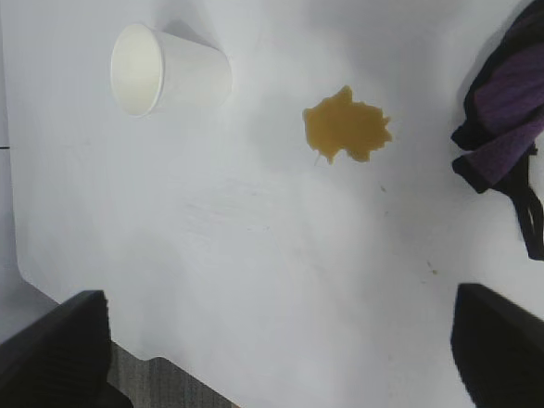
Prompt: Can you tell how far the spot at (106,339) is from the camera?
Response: 120mm

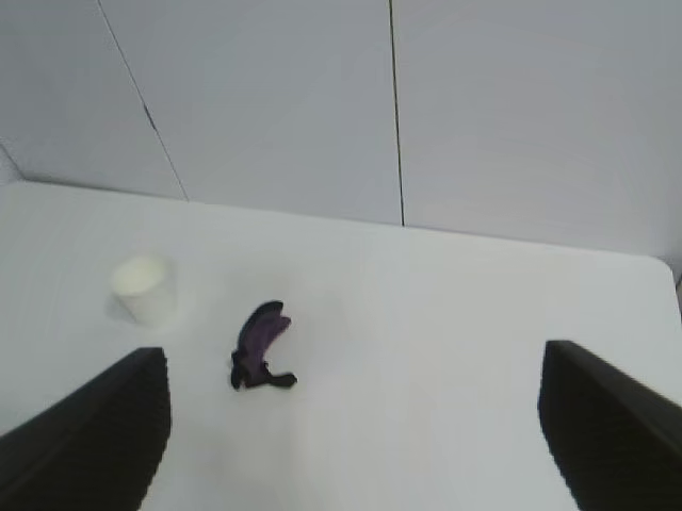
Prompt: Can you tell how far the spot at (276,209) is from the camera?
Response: 886mm

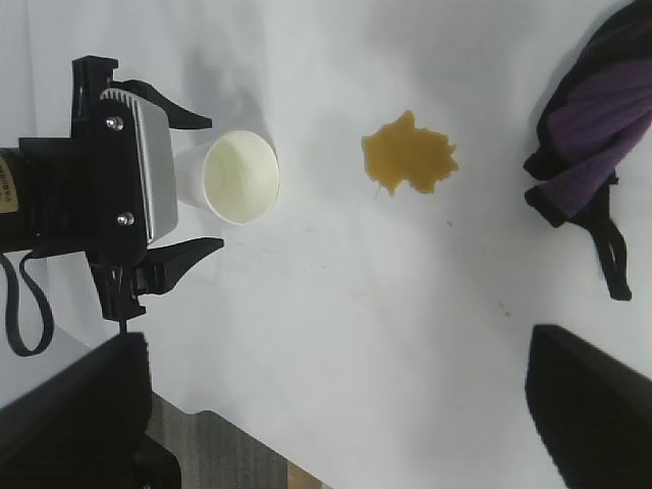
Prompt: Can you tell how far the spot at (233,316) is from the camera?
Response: 469mm

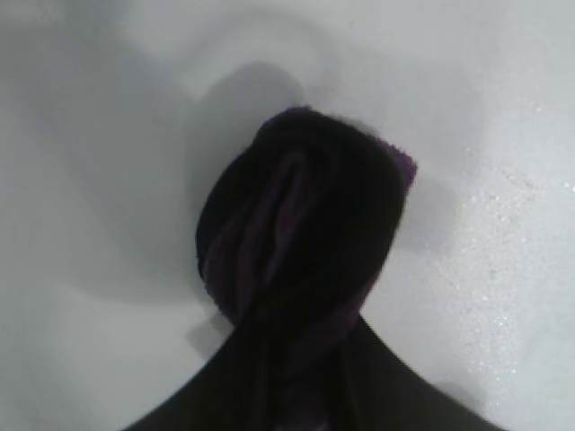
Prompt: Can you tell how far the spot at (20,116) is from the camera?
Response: 137mm

